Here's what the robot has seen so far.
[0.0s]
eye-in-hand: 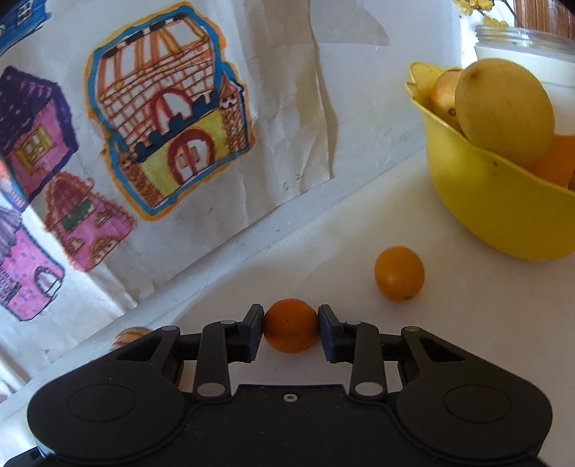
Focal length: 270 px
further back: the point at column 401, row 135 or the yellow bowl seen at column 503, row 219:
The point at column 401, row 135.
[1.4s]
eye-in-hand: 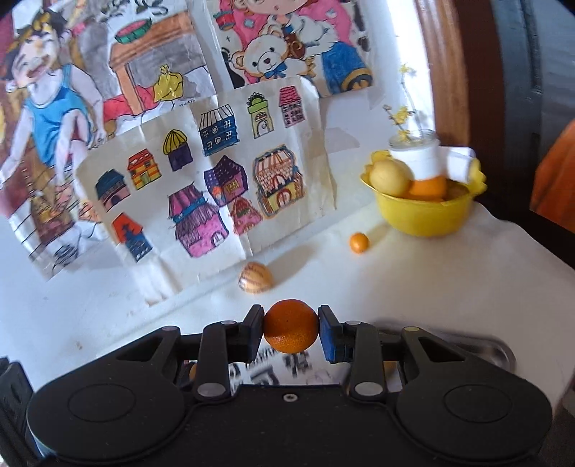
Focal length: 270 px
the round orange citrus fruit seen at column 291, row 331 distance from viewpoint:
12.9 centimeters.
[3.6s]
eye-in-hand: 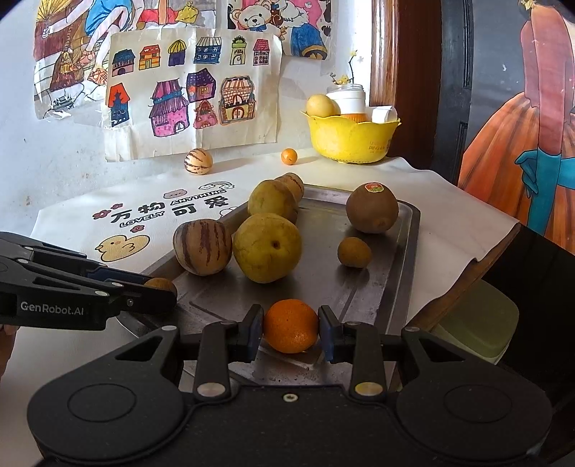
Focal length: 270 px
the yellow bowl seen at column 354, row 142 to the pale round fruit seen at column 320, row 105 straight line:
9.7 centimeters.
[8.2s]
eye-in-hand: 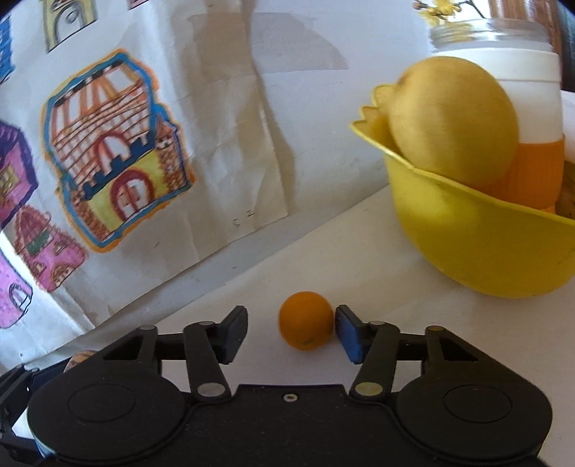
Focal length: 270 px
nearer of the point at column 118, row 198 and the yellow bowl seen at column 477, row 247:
The yellow bowl seen at column 477, row 247.
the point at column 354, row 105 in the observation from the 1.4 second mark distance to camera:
41.3 centimeters.
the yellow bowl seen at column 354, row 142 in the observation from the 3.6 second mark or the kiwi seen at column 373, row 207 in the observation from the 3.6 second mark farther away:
The yellow bowl.
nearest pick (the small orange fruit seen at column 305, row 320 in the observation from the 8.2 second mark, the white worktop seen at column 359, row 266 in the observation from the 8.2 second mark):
The small orange fruit.
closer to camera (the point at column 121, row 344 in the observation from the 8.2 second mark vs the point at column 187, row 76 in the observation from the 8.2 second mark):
The point at column 121, row 344 in the observation from the 8.2 second mark.
